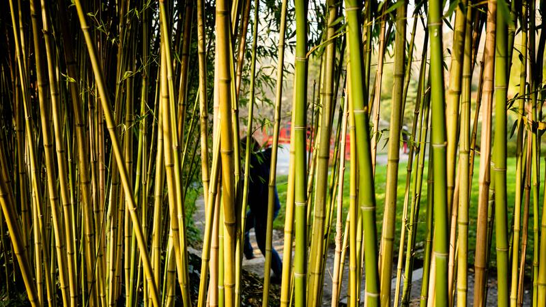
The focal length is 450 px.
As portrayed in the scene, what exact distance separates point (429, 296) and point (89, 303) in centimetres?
102

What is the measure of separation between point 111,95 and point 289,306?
3.12 ft

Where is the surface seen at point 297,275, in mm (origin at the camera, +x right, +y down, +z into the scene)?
(44, 217, 801)

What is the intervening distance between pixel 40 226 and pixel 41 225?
10mm

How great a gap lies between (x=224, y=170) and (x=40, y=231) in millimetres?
793

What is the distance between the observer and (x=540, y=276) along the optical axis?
2.82 ft

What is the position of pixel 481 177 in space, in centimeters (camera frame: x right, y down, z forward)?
(31, 4, 68)

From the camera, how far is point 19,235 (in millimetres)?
1099

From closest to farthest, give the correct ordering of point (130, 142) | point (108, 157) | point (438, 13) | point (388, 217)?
point (438, 13), point (388, 217), point (130, 142), point (108, 157)

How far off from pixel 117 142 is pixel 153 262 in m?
0.46

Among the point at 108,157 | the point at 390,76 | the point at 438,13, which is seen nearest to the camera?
the point at 438,13

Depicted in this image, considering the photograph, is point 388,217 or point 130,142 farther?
point 130,142

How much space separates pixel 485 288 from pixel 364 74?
46 centimetres

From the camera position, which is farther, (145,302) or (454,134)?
(145,302)

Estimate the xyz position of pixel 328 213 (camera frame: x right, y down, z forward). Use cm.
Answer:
(14, 16, 117)

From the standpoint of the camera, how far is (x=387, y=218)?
2.41ft

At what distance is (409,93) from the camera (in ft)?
27.4

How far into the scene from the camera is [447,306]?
0.71 meters

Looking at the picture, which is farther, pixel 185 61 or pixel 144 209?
pixel 144 209

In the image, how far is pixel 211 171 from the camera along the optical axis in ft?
2.89

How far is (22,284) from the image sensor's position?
192cm

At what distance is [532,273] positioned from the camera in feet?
3.37

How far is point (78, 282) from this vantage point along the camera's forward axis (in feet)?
4.69
